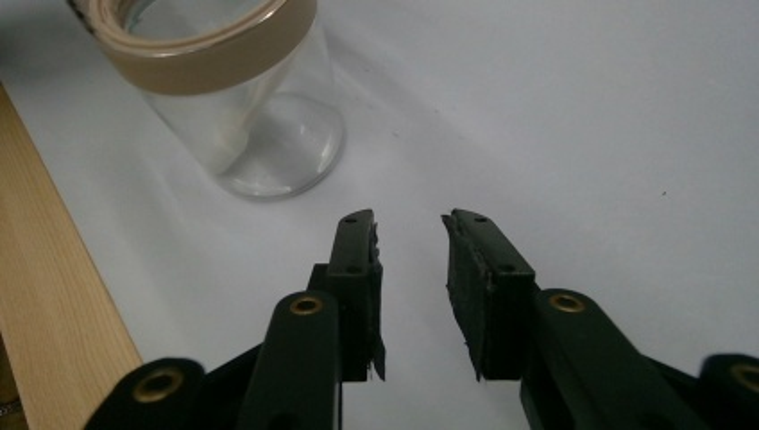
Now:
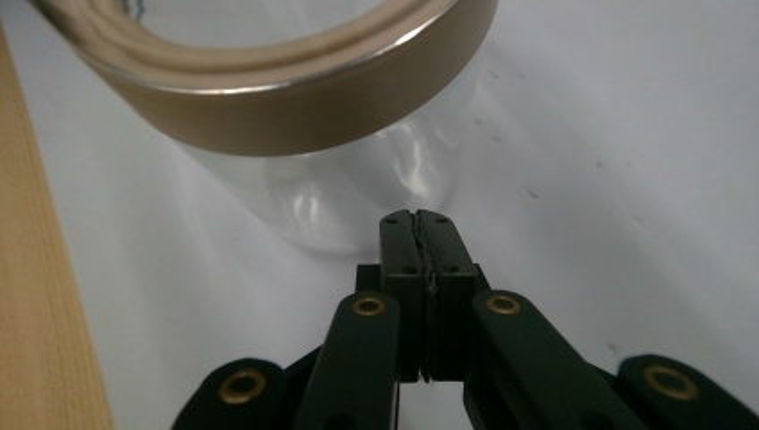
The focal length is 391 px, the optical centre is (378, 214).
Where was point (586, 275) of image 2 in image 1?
[436, 174]
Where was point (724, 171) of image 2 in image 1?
[515, 103]
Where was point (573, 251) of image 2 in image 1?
[427, 162]
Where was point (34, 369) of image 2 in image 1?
[59, 304]
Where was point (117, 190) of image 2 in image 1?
[111, 177]
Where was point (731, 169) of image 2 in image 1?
[519, 101]
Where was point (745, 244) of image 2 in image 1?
[530, 141]
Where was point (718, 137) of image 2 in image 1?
[511, 84]
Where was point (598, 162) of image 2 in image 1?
[439, 109]
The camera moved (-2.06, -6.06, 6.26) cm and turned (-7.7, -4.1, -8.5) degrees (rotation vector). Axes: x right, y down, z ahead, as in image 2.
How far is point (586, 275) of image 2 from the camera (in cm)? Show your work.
Same point in image 1: (436, 174)
Lens distortion: small
Corrected for the turn = (436, 174) rotated by (7.7, 4.1, 8.5) degrees = (476, 131)
Shift in y = 131 − 275 = -144 px
Pixels from centre = 131 − 214 = -83 px
Depth = (focal length × move down − pixels from centre × move ahead) / shift = (391 × (-6.06) − (-83) × 6.26) / (-144) = (-2369.46 − (-519.58)) / (-144) = -1849.88 / (-144) = 12.8 cm
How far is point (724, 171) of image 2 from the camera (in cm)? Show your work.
Same point in image 1: (515, 103)
Lens distortion: small
Corrected for the turn = (515, 103) rotated by (7.7, 4.1, 8.5) degrees = (575, 65)
Shift in x = 575 − 724 = -149 px
Pixels from centre = 575 − 378 = 197 px
Depth = (focal length × move right − pixels from centre × move ahead) / shift = (391 × (-2.06) − 197 × 6.26) / (-149) = (-805.46 − 1233.22) / (-149) = -2038.68 / (-149) = 13.7 cm
